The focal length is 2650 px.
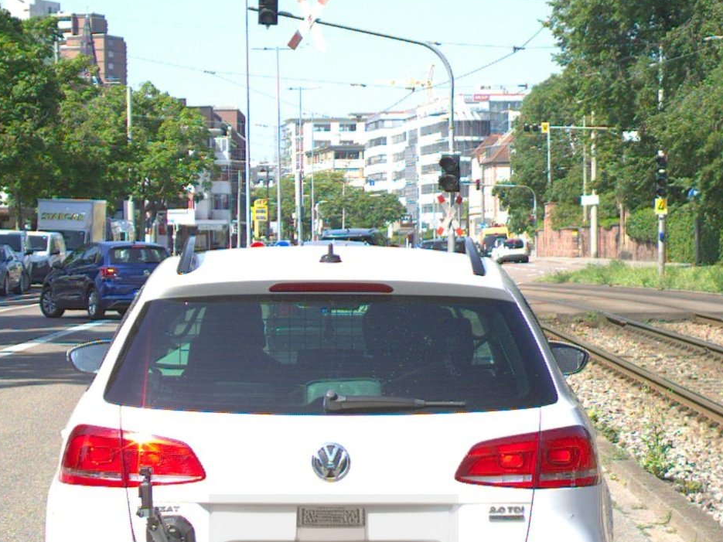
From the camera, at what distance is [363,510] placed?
745 centimetres

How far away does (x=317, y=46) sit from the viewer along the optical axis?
5268 centimetres

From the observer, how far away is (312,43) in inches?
2058

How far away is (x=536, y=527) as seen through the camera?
7.17 metres

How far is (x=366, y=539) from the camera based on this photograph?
7.05 m
